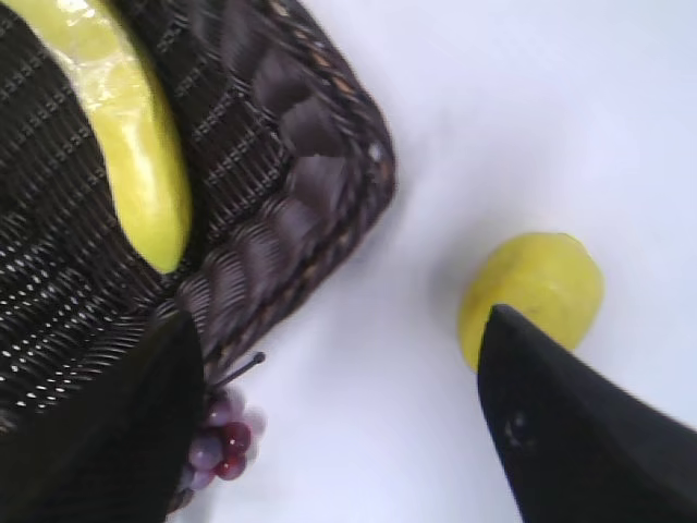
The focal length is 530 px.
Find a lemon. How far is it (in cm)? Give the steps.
Pixel: (535, 286)
Edges: (460, 310), (605, 280)
Size in pixels = sqrt((605 - 460)^2 + (310 - 280)^2) = 148 px
Actual size: about 7.3 cm
Distance from the camera = focal length * actual size / size in pixels = 530 * 7.3 / 148 = 26.1 cm
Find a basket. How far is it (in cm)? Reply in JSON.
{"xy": [294, 163], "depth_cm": 25.8}
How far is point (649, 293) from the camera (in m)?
0.305
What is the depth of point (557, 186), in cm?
29.0
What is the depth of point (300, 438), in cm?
31.9
